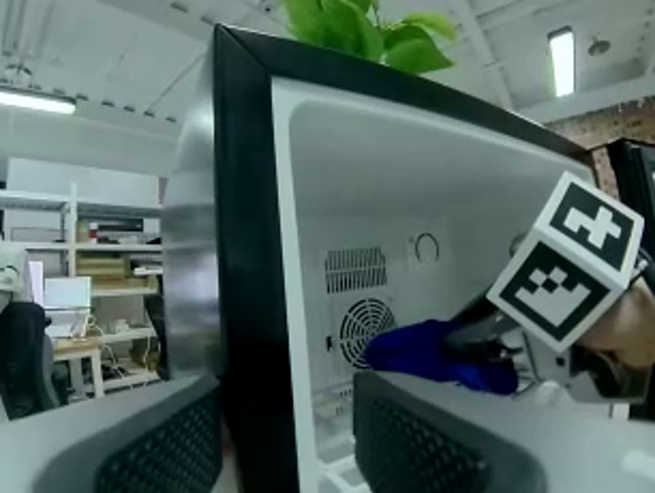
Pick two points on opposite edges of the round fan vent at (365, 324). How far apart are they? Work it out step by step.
Actual span ≈ 7.1 cm
Opposite edges: (345, 355), (380, 303)
Apparent span = √((380 - 345)² + (355 - 303)²) = 63 px
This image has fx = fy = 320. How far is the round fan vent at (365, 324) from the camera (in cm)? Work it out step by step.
Depth = focal length × actual span / apparent span = 320 × 7.1 / 63 = 36.1 cm
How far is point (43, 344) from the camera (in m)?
1.171
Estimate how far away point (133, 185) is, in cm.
377.8
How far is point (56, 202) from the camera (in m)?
2.715
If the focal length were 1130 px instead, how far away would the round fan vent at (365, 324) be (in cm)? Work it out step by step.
Depth = focal length × actual span / apparent span = 1130 × 7.1 / 63 = 127.3 cm
